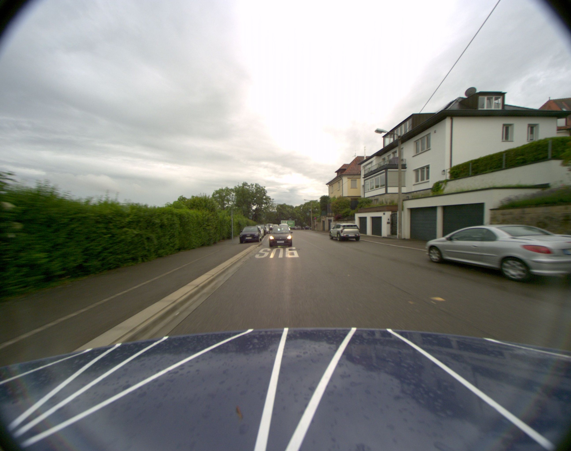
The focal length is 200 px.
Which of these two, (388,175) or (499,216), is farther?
(388,175)

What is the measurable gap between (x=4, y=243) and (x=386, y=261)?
1109 centimetres

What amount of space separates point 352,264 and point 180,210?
11.2m

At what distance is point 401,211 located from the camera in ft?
51.4

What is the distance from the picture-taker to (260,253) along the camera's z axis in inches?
468

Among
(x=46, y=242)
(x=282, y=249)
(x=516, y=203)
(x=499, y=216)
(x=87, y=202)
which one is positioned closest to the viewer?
(x=46, y=242)

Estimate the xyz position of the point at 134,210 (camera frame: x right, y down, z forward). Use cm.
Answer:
(-550, -61, 723)

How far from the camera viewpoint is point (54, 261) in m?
4.81

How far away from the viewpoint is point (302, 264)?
28.2 ft

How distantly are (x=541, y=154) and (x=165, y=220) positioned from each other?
18.8 metres

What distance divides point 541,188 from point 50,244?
18.8m

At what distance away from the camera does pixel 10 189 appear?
4.37m

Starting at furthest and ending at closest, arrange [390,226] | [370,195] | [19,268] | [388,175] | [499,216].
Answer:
1. [370,195]
2. [388,175]
3. [390,226]
4. [499,216]
5. [19,268]

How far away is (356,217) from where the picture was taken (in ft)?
82.1

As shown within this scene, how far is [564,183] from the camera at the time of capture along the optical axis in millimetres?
9549

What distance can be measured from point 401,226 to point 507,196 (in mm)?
6551

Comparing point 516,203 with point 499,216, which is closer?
point 516,203

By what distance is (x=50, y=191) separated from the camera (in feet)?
16.2

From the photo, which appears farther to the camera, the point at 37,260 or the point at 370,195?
the point at 370,195

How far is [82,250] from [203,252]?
626cm

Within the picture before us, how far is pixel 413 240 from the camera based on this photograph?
604 inches

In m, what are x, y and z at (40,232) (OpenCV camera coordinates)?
(-5.57, 0.11, 4.53)

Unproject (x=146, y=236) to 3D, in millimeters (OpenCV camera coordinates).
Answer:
(-5600, 363, 8024)
